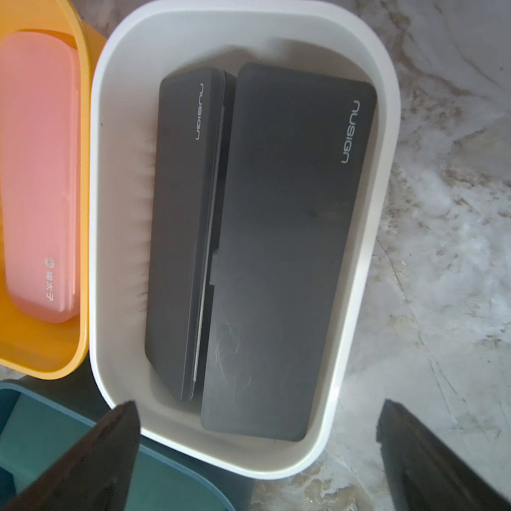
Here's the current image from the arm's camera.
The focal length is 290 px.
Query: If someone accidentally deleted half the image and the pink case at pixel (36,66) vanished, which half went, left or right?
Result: Left.
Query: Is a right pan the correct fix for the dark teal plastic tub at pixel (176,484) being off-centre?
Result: No.
